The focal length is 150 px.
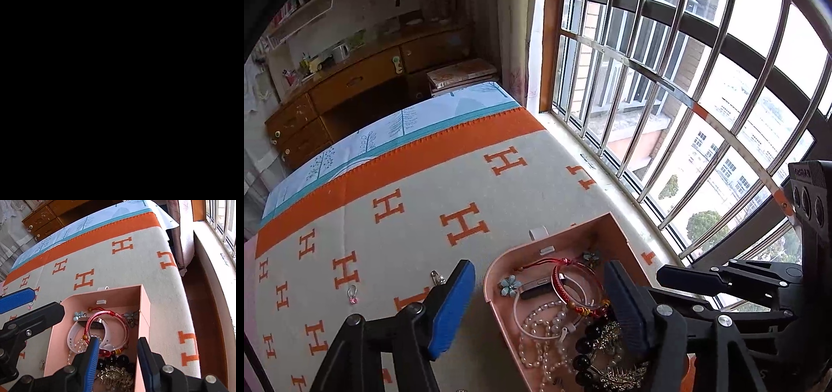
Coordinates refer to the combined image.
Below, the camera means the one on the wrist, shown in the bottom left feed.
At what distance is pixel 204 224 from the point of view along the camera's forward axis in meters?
0.730

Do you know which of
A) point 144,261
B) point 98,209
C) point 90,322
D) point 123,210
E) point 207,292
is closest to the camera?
point 90,322

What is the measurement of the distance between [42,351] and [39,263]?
12.40 inches

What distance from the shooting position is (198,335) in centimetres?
69.8

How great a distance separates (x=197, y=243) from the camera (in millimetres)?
737

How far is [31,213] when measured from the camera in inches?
39.25

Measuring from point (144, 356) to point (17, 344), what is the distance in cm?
8.6

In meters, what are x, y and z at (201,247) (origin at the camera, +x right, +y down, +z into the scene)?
(0.461, -0.274, 0.688)

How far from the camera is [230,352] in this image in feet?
1.446

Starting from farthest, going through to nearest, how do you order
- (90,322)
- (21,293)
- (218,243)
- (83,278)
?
(218,243) → (83,278) → (90,322) → (21,293)

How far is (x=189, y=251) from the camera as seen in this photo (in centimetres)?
80.6

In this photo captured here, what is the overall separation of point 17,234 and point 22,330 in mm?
1537

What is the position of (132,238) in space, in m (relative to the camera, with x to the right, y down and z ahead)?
(0.031, -0.125, 0.303)

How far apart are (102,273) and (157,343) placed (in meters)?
0.167

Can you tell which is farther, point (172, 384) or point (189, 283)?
point (189, 283)

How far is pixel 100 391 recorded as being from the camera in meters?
0.160

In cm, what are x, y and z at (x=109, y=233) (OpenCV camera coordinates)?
(-2.1, -16.0, 35.0)

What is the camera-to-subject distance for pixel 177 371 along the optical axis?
0.070 meters

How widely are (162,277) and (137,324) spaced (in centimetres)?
8.5

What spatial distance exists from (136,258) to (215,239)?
676 millimetres

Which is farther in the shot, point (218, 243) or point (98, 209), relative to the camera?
point (98, 209)

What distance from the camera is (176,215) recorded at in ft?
1.974

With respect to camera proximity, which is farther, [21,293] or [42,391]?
[21,293]
